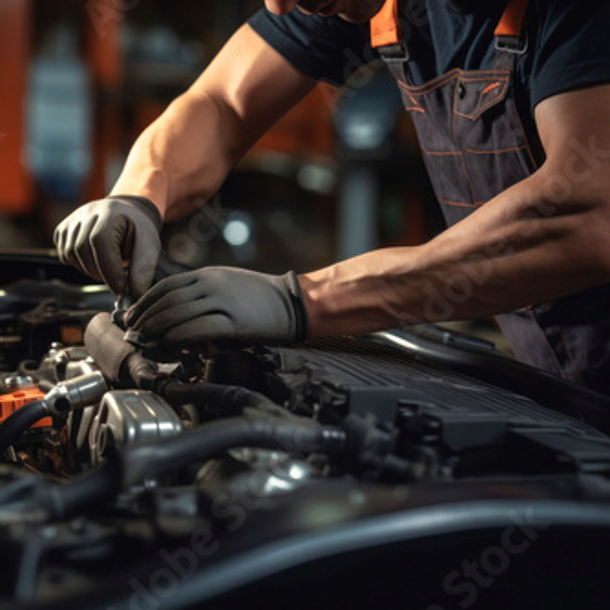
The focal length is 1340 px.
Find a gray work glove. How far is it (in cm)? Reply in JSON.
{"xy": [221, 307], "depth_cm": 132.6}
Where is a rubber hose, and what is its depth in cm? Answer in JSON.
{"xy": [190, 452], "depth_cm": 107.7}
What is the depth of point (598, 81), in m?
1.346
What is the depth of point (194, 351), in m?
1.342
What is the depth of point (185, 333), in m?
1.312
